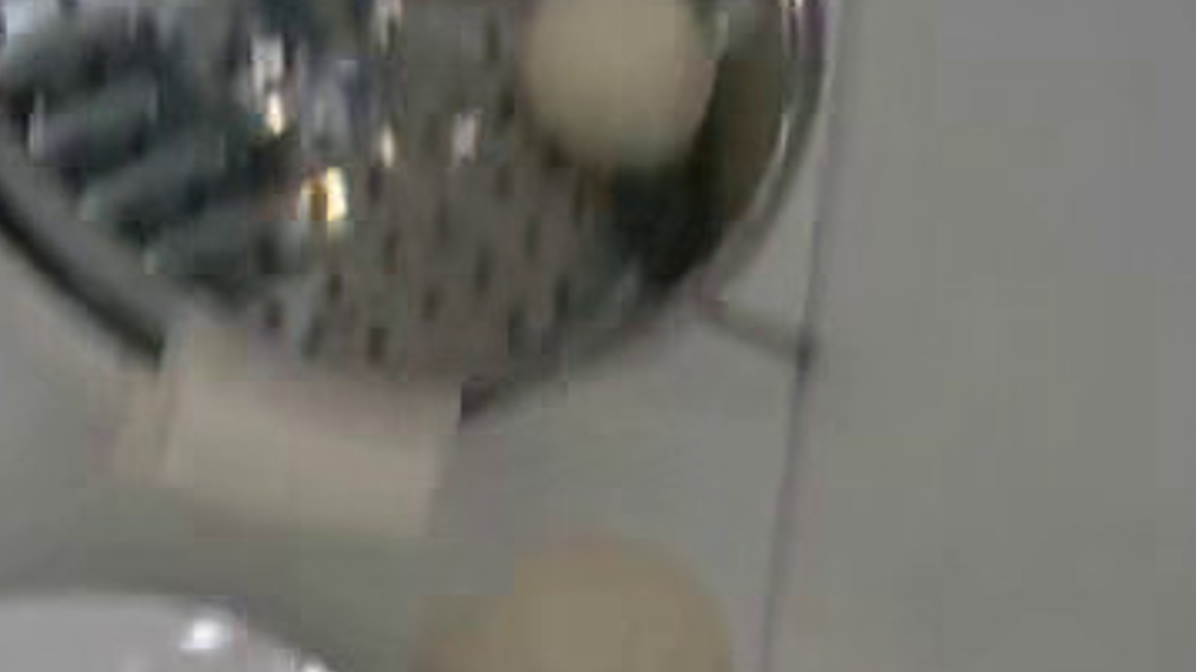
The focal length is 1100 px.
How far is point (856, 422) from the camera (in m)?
0.596
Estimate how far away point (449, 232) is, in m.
0.393
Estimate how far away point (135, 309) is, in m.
0.312
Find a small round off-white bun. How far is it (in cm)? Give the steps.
Location: (616, 48)
Endpoints: (522, 61), (713, 61)
Span in pixels = 713 - 522 = 191 px
Physical span ~ 6.9 cm
Distance from the camera = focal length * physical span / span in pixels = 1100 * 6.9 / 191 = 39.7 cm
